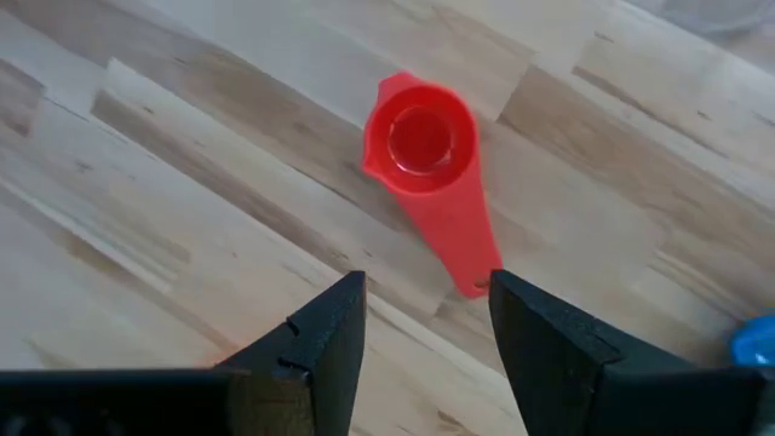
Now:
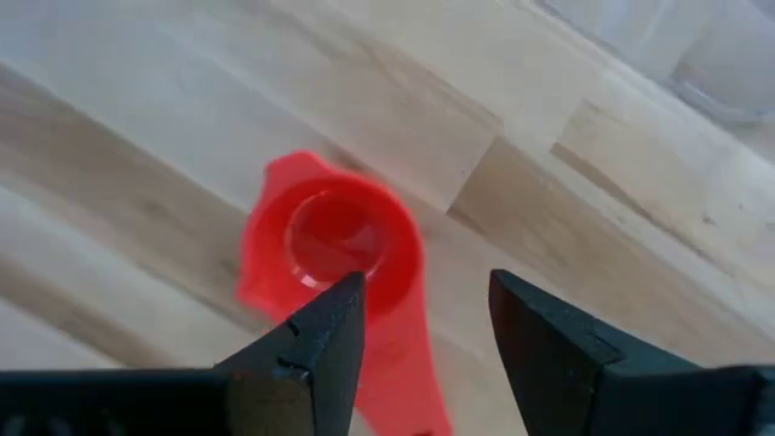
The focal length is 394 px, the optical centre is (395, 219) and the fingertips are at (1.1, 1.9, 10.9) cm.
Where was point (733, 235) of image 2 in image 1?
[724, 125]
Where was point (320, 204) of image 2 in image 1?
[413, 111]
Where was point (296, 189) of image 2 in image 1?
[399, 96]
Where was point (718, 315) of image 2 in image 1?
[716, 189]
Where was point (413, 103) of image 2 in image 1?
[470, 46]
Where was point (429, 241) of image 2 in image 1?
[483, 141]
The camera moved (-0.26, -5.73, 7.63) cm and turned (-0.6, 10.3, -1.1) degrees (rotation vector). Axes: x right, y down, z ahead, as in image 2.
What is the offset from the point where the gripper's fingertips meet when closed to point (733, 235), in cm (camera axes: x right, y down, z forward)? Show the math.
Match in image 1: (724, 125)
Lens distortion: small
Without the rotation = (724, 125) rotated by (0.6, -10.3, 1.1) degrees = (621, 137)
Disparity in x = 621 − 733 = -112 px
Pixels from centre = 621 − 395 = 226 px
Depth = (focal length × move right − pixels from centre × move ahead) ÷ disparity = (394 × (-0.26) − 226 × 7.63) ÷ (-112) = (-102.44 − 1724.38) ÷ (-112) = -1826.82 ÷ (-112) = 16.3 cm
Right of the camera ≈ 14.2 cm
Down from the camera ≈ 0.7 cm
From the fingertips = (right, down, depth) − fingertips = (14.2, 0.7, 16.3) − (1.1, 1.9, 10.9) = (13.1, -1.2, 5.4) cm
Is that point where the fingertips would close? no
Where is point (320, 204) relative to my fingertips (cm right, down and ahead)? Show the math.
Match in image 1: (413, 111)
Lens distortion: small
Without the rotation = (413, 111) rotated by (0.6, -10.3, 1.1) degrees = (344, 105)
Disparity in y = 105 − 204 = -99 px
Pixels from centre = 105 − 219 = -114 px
Depth = (focal length × move down − pixels from centre × move ahead) ÷ disparity = (394 × (-5.73) − (-114) × 7.63) ÷ (-99) = (-2257.62 − (-869.82)) ÷ (-99) = -1387.8 ÷ (-99) = 14.0 cm
Right of the camera = (x − centre x) × depth ÷ focal length = (320 − 395) × 14.0 ÷ 394 = -2.7 cm
Down from the camera = (y − centre y) × depth ÷ focal length = (204 − 219) × 14.0 ÷ 394 = -0.5 cm
From the fingertips = (right, down, depth) − fingertips = (-2.7, -0.5, 14.0) − (1.1, 1.9, 10.9) = (-3.8, -2.4, 3.1) cm
Is that point where the fingertips would close? no
